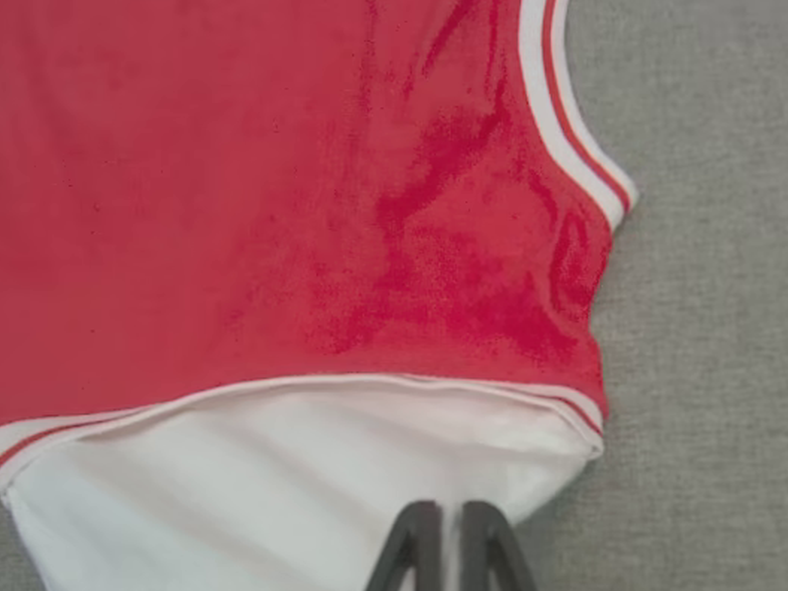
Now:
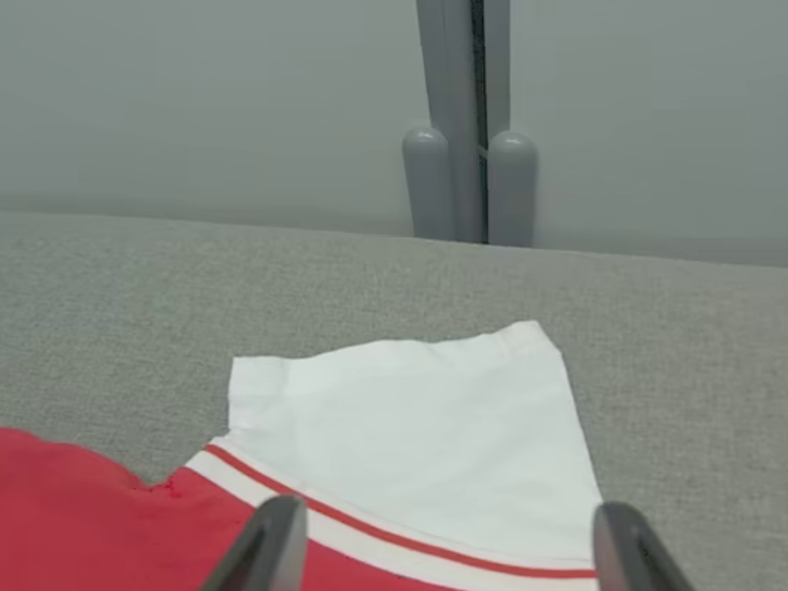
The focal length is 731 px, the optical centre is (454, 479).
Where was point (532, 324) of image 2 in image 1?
out of view
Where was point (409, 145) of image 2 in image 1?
out of view
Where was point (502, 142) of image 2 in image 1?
out of view
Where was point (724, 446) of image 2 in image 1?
out of view
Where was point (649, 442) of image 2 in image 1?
out of view
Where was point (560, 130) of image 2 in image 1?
out of view
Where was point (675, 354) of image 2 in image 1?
out of view
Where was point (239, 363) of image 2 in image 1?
out of view
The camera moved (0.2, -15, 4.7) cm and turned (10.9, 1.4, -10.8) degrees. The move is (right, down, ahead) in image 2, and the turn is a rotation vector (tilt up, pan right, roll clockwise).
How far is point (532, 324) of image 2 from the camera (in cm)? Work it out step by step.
Match in image 1: out of view, so can't triangulate
Depth by eye ≈ 30.0 cm
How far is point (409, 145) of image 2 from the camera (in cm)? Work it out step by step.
Match in image 1: out of view, so can't triangulate
Depth by eye ≈ 58.0 cm
